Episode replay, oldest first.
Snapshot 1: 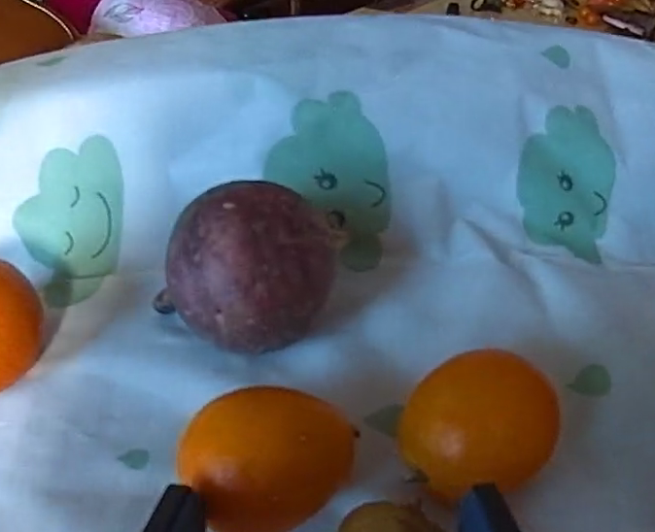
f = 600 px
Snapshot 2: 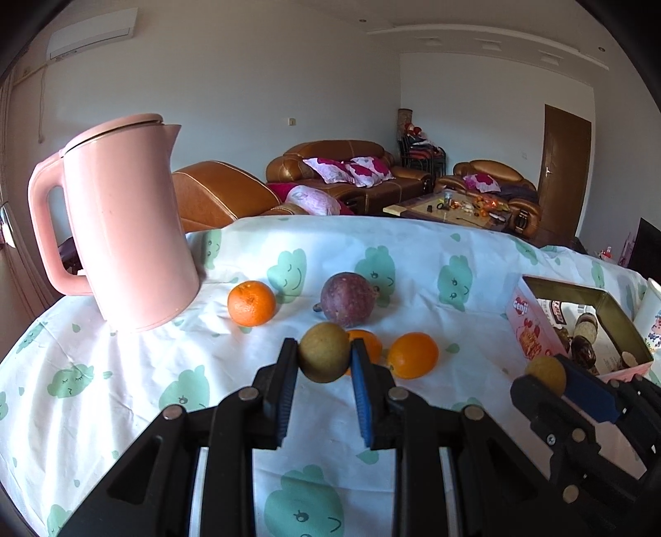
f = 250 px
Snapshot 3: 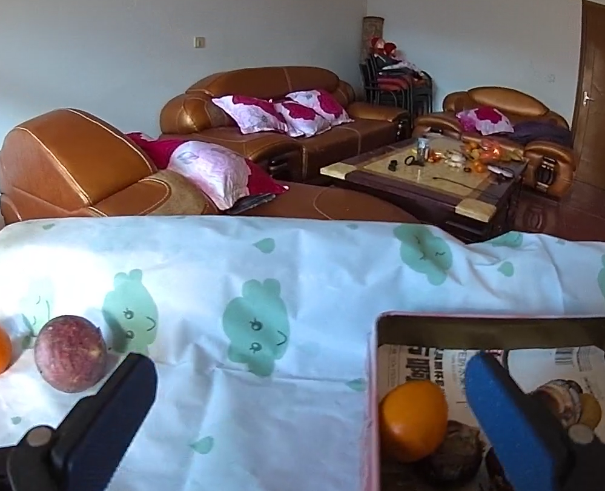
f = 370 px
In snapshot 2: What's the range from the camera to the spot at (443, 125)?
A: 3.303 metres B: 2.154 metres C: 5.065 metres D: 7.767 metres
A
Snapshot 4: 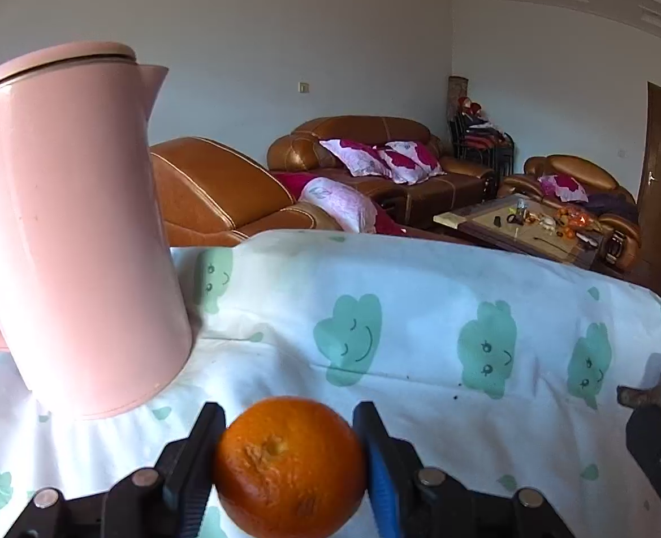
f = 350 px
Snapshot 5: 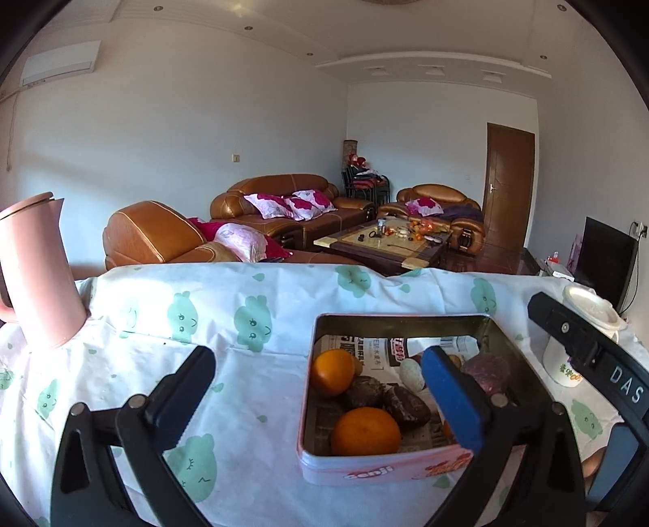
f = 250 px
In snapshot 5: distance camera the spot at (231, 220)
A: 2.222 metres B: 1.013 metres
A
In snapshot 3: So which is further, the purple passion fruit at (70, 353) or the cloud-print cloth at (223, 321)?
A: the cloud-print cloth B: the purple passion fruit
A
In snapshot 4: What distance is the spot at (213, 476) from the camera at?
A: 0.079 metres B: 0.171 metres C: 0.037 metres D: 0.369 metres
A
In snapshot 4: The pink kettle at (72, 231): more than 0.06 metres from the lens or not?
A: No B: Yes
B
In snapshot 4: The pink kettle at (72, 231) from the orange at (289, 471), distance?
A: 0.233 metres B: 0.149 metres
B
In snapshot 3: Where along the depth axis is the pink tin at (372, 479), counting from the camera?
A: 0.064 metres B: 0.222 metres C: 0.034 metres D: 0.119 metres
D
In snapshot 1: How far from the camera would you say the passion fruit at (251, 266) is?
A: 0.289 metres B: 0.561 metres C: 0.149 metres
C
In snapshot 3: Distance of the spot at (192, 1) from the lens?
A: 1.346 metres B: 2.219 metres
B
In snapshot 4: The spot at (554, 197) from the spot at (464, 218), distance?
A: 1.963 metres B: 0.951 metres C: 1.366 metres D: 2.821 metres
A
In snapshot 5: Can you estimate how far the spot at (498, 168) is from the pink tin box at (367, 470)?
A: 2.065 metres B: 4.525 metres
B
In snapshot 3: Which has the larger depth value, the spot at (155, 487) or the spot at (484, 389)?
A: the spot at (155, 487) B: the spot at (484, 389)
A
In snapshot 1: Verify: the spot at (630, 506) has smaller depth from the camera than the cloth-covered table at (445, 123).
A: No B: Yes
B
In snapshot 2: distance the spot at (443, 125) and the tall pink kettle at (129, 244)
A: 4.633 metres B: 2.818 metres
A
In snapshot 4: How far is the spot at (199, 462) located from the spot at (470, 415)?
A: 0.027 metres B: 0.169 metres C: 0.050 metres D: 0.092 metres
B
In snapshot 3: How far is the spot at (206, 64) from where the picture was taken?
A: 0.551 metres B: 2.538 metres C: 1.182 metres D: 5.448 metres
B
